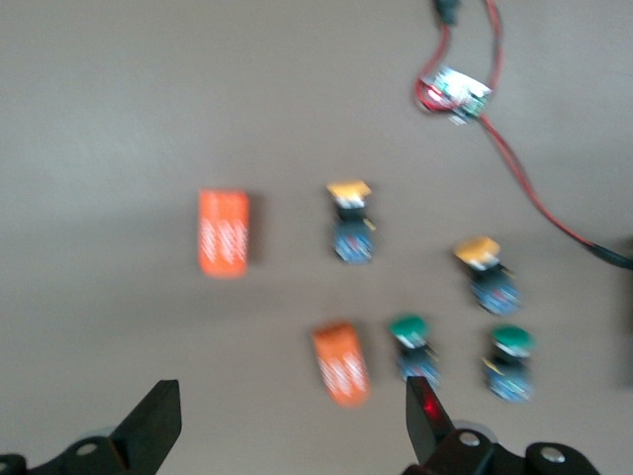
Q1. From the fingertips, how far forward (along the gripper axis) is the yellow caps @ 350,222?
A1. 23.3 cm.

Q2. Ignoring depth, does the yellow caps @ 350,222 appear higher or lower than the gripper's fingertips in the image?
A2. Higher.

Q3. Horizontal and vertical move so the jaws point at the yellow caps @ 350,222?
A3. 4.1 cm right, then 6.2 cm up.

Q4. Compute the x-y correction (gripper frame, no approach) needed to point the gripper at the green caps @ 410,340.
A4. 10.8 cm right, then 6.5 cm down.

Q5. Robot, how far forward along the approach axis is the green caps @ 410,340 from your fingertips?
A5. 24.2 cm.

